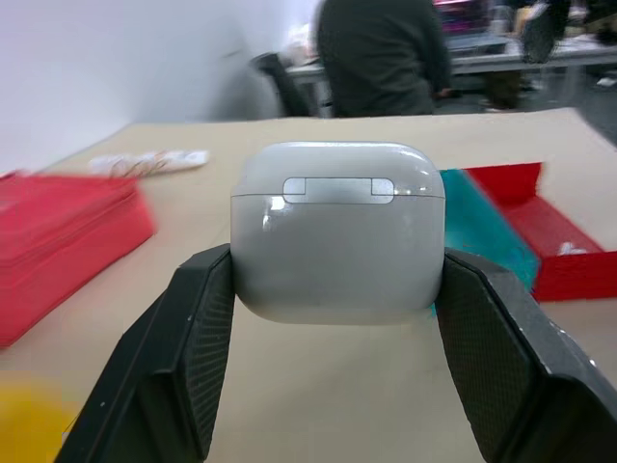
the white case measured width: 0.051 m
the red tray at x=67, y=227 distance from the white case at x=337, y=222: 0.303 m
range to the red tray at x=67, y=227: 0.310 m
